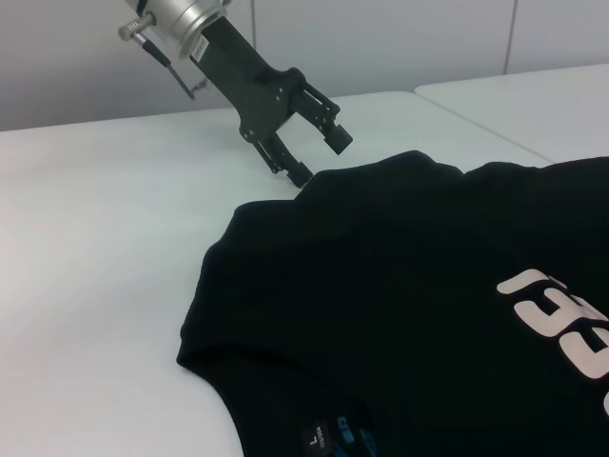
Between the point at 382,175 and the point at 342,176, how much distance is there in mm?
38

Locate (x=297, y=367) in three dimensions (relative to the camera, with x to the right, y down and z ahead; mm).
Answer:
(-7, 79, 331)

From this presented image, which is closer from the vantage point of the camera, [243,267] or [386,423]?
[386,423]

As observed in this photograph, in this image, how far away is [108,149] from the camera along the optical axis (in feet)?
2.134

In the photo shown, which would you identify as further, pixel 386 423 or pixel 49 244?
pixel 49 244

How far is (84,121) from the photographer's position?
2.588 feet

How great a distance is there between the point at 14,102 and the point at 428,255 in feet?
1.961

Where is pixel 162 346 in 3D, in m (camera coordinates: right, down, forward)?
(-0.091, 0.071, 0.356)

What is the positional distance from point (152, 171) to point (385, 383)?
36.9 centimetres

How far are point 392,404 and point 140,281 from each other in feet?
0.684

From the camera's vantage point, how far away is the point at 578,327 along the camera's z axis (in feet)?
1.163

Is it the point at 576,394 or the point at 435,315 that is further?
the point at 435,315

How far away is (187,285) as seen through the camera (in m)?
0.414

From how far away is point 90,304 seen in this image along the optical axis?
0.395m

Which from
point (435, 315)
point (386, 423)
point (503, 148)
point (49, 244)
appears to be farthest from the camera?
point (503, 148)

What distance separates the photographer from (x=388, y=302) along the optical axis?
38.9 cm

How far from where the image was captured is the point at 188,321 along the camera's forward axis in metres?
0.366

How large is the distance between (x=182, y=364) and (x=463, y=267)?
212mm

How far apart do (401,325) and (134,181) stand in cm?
32.8

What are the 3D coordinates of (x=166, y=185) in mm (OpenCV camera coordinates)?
(-141, -44, 563)

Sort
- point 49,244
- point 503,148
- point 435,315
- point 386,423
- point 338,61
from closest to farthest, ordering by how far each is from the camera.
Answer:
1. point 386,423
2. point 435,315
3. point 49,244
4. point 503,148
5. point 338,61

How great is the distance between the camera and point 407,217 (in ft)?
1.589

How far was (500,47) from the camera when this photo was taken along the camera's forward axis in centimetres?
91.0
